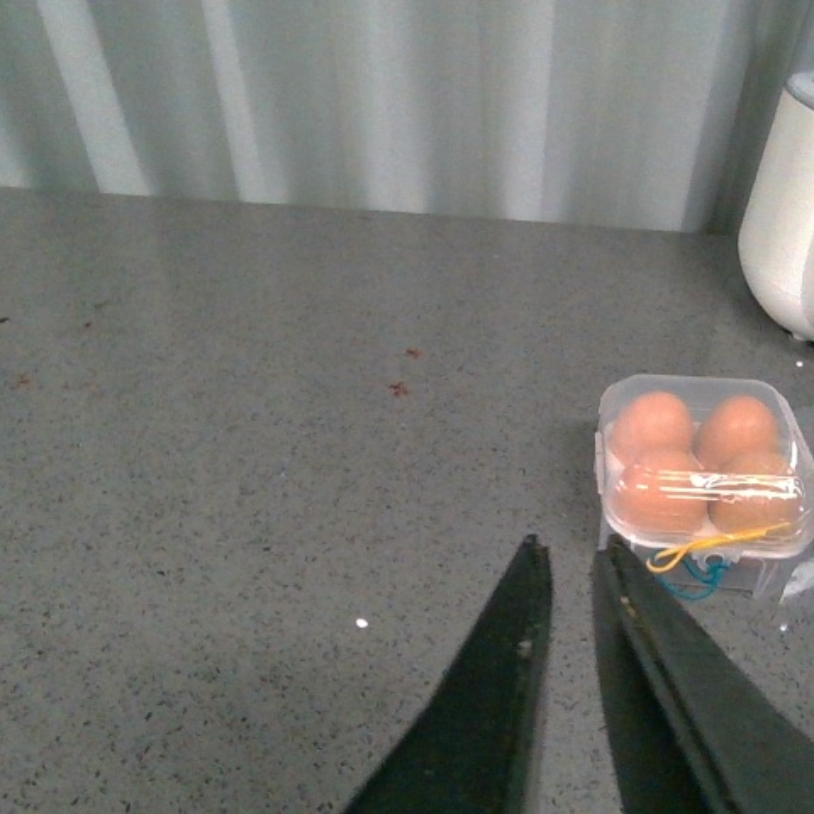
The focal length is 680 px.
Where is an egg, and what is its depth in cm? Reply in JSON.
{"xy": [740, 424], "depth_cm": 34.2}
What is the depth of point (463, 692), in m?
0.07
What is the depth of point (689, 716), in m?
0.07
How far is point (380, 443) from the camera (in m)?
0.41
